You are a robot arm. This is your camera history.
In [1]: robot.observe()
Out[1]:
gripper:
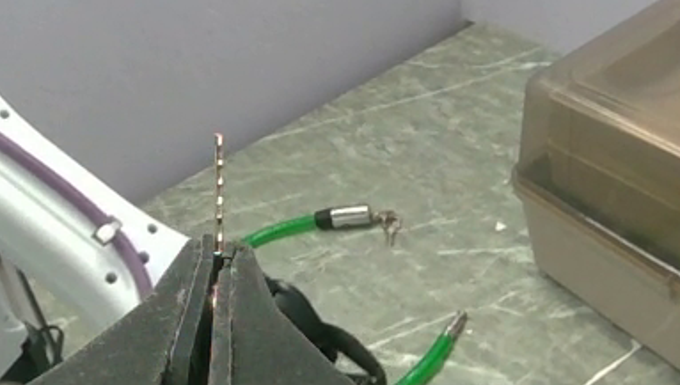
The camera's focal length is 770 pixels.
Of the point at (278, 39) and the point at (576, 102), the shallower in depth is the point at (576, 102).
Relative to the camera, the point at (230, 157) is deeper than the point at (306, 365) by 35.0 in.
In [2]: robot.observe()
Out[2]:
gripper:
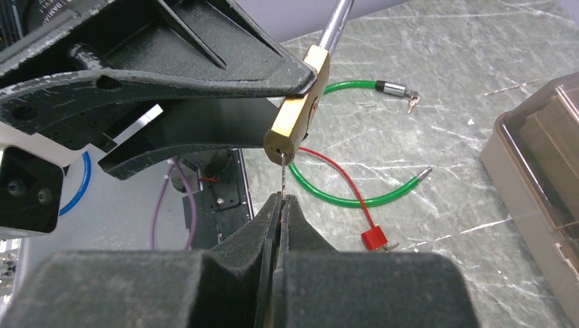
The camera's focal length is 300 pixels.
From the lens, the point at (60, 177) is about 6.9 in away.
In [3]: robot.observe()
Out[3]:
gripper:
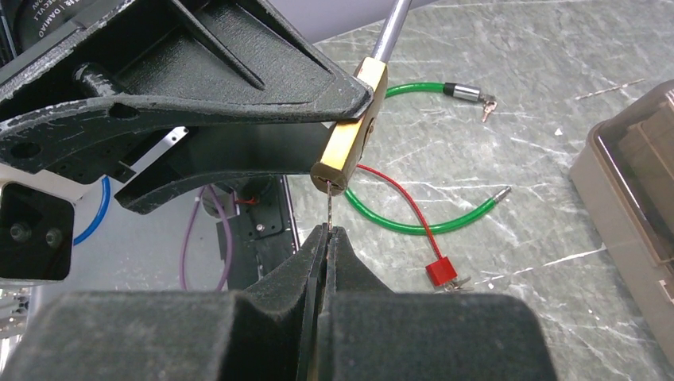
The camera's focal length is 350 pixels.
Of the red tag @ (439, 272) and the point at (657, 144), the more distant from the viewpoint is the red tag @ (439, 272).
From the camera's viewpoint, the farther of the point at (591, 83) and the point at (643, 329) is the point at (591, 83).
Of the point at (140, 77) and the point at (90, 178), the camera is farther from the point at (90, 178).
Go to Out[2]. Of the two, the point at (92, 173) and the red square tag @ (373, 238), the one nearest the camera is the red square tag @ (373, 238).
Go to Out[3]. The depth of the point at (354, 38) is 26.1 in.
